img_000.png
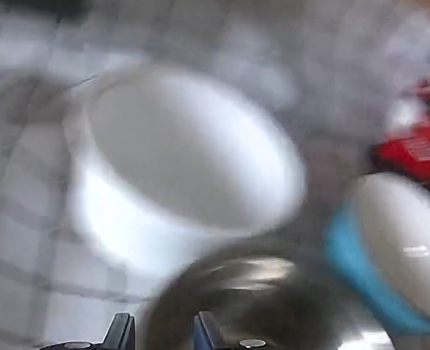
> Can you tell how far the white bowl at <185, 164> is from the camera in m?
0.339
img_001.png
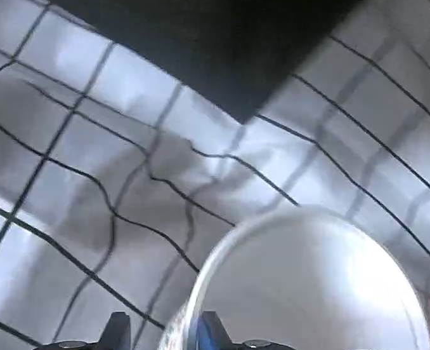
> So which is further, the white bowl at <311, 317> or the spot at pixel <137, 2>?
white bowl at <311, 317>
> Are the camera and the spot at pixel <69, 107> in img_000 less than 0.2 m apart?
No.
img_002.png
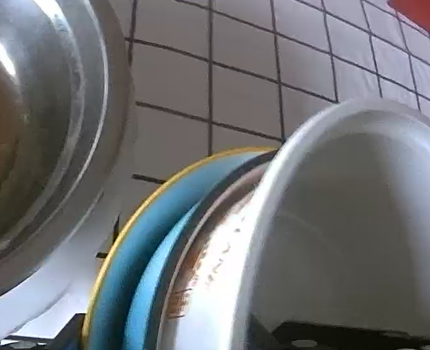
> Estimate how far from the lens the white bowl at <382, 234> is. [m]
0.172
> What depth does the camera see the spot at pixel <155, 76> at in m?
0.246
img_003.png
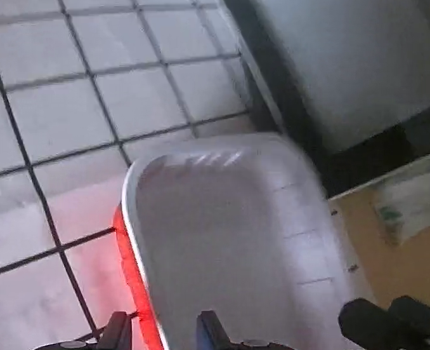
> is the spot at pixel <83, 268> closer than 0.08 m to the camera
No.
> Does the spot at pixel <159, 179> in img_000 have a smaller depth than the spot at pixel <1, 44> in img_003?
No.
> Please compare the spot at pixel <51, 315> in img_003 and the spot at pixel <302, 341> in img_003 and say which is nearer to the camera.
spot at pixel <51, 315> in img_003
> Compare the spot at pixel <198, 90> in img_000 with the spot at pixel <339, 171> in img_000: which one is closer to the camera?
spot at pixel <198, 90> in img_000
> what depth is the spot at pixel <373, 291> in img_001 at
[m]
0.205
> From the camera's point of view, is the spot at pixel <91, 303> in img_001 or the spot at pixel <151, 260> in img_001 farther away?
spot at pixel <151, 260> in img_001
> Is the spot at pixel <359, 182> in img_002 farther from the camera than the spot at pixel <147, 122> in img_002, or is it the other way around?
spot at pixel <147, 122> in img_002
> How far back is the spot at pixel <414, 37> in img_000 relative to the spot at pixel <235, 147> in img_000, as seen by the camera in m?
0.166
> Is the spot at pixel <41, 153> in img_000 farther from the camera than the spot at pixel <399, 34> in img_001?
Yes.
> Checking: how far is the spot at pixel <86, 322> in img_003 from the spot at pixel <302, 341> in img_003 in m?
0.103
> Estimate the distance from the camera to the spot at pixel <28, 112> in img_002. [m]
0.192
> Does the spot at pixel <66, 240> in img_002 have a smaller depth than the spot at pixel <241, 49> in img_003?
Yes.
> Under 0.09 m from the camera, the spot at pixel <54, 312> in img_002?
No.
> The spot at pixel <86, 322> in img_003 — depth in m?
0.179
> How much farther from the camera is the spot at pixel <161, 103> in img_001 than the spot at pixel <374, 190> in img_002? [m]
0.116
